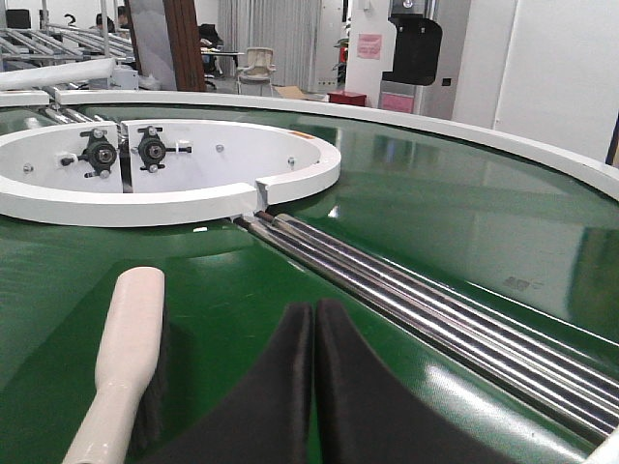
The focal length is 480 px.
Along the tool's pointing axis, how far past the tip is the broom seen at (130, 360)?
139 millimetres
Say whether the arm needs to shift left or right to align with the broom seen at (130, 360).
left
